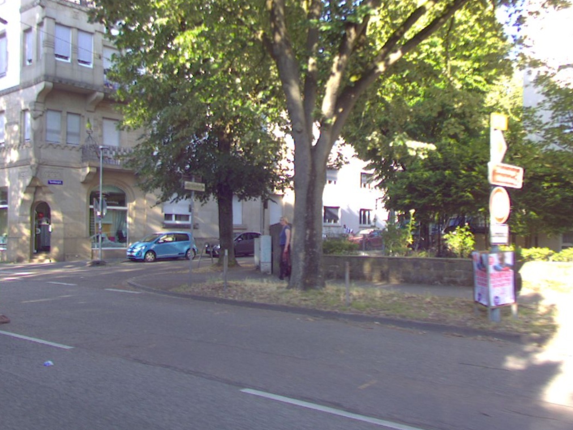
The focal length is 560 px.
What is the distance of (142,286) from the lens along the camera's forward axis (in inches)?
661

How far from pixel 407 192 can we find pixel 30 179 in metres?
17.8

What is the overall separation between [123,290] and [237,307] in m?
5.26

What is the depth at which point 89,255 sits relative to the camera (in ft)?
93.7

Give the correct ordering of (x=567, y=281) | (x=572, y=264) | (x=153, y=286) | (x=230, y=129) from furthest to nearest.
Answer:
(x=230, y=129), (x=153, y=286), (x=572, y=264), (x=567, y=281)

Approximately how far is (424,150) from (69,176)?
1947 cm

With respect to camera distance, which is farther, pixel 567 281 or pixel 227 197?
pixel 227 197

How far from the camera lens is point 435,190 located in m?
24.8

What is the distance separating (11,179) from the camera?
27817mm

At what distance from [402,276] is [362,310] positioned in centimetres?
419

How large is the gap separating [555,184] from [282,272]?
1268 centimetres

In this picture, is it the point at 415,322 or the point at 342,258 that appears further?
the point at 342,258

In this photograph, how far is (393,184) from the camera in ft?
99.0

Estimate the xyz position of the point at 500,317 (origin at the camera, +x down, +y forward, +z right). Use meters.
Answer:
(1.79, 10.24, 3.83)

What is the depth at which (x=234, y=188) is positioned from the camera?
63.9ft

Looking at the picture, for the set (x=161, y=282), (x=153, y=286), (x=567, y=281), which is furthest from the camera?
(x=161, y=282)

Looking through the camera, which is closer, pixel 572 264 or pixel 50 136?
pixel 572 264

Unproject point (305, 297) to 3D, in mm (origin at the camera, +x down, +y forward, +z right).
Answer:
(1831, 12868, 432)

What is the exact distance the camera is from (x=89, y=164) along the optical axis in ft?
94.1

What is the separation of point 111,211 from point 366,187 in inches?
552

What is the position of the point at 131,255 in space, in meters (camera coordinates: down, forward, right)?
(1.95, 27.43, -7.63)

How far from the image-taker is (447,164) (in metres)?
25.9

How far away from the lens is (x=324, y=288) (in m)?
13.1
